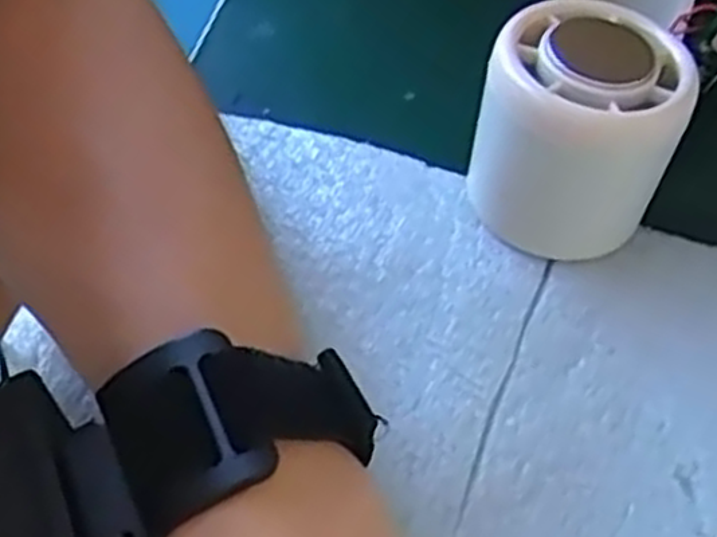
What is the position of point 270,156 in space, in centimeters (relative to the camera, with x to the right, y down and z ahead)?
(-2.7, -3.5, 31.1)

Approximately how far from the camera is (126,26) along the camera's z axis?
0.898 feet

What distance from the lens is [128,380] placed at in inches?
8.15

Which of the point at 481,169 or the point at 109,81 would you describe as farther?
the point at 481,169

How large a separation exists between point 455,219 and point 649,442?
0.09 meters

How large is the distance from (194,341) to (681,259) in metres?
0.16

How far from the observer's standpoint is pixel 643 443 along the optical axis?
26.0cm

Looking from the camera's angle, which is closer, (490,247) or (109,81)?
(109,81)

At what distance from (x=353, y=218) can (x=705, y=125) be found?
13.2 cm

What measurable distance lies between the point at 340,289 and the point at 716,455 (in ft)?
0.38

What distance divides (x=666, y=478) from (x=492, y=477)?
0.05 metres

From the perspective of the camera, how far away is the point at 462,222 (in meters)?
0.30

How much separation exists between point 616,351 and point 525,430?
0.121 ft

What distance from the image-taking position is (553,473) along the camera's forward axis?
25.4 cm

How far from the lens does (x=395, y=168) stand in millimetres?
310

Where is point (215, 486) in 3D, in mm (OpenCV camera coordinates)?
(-29, 44, 194)

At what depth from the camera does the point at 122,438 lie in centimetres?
20.9

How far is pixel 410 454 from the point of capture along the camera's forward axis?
0.26m

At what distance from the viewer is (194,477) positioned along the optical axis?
7.69 inches

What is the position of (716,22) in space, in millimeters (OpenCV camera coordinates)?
(113, -78, 309)
